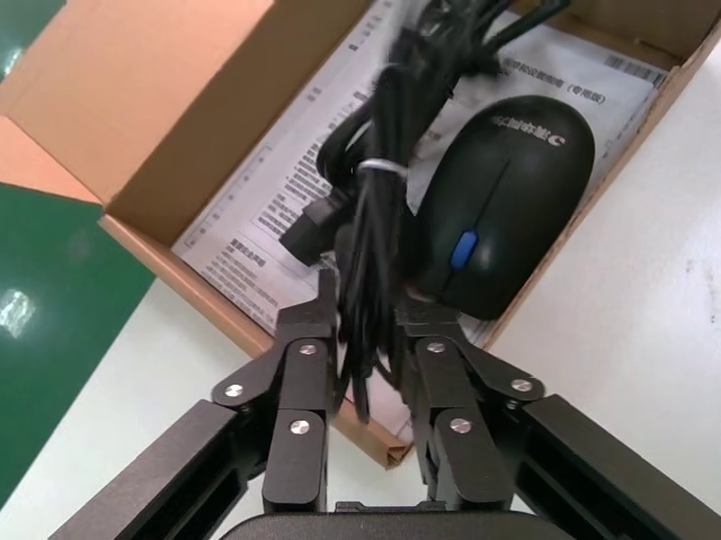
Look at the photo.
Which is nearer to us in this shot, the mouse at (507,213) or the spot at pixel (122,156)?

The mouse at (507,213) is closest.

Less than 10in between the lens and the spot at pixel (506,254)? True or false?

True

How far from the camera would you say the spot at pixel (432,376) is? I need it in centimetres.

I'd estimate 11.1cm.

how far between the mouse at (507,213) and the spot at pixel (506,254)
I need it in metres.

My estimate is 0.017m.

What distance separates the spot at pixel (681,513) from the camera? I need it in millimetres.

I'd estimate 79mm.

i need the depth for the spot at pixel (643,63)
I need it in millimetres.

Roughly 247mm.

